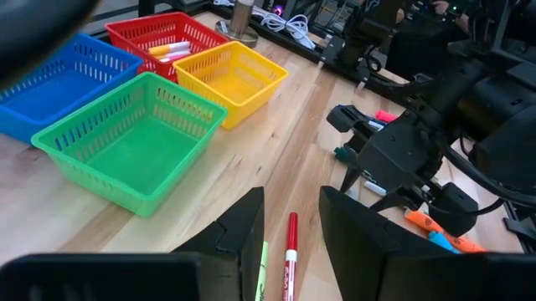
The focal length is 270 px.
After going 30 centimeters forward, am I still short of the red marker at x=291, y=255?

no

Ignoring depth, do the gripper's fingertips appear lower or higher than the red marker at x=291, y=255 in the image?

higher

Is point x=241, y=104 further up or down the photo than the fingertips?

up

